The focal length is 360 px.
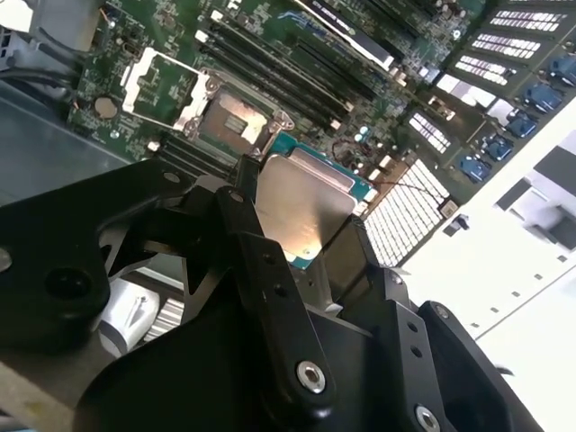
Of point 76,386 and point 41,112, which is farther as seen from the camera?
point 41,112

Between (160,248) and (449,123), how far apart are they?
0.27m

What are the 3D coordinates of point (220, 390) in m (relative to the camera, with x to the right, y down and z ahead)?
(-0.012, 0.031, 0.062)

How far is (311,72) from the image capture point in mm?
333

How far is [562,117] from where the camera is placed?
21.1 centimetres

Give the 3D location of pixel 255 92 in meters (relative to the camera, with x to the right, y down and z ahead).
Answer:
(-0.031, -0.118, 0.342)

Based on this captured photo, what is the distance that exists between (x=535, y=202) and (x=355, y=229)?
408mm

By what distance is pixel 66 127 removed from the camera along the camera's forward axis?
1.157 ft

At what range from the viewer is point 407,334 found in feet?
0.28

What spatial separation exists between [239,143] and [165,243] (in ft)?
0.92

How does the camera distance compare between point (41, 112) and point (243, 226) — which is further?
point (41, 112)

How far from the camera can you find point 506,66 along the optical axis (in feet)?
0.86

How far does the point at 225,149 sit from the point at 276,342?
327 mm

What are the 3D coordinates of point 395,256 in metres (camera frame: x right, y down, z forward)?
(0.090, 0.035, 0.297)

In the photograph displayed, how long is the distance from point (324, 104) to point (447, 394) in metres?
0.29

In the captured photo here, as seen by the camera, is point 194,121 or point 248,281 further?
point 194,121

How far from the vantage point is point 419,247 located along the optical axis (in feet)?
0.87

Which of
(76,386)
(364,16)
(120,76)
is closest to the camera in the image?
(76,386)

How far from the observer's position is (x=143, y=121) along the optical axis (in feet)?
1.16

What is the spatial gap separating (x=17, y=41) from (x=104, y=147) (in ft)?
0.38

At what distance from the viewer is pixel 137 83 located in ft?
1.00

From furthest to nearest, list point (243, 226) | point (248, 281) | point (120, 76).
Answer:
point (120, 76) > point (243, 226) > point (248, 281)

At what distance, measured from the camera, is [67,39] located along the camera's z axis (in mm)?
328
